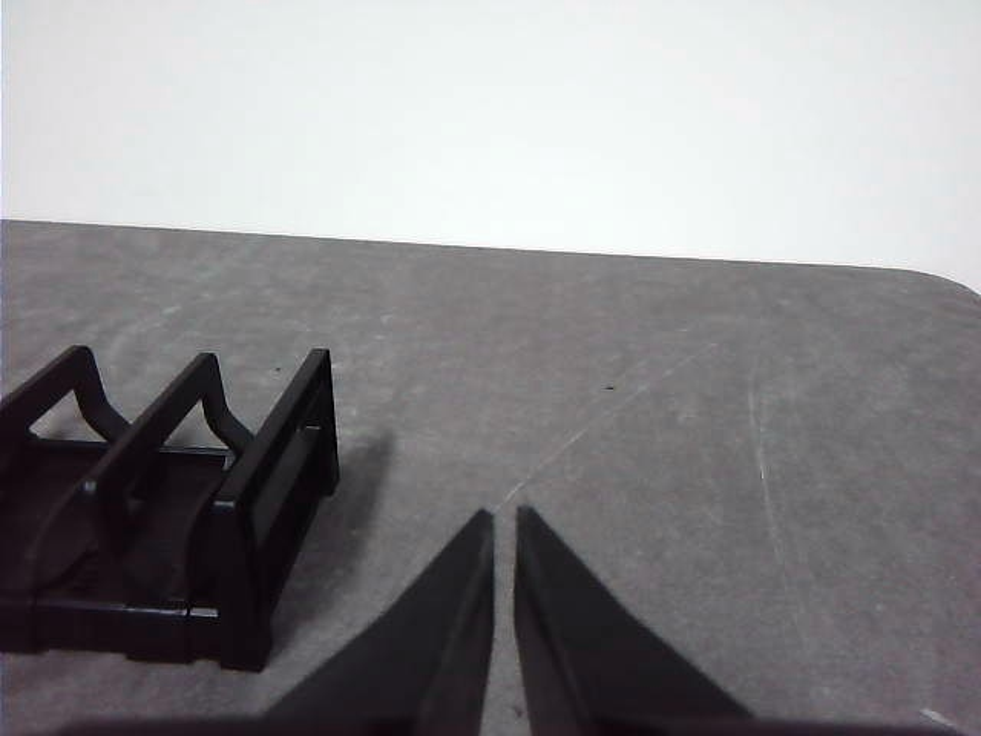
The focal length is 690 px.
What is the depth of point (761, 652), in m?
0.277
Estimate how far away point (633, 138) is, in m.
0.676
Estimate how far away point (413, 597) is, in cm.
8.9
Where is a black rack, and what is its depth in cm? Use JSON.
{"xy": [155, 581], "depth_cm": 26.1}
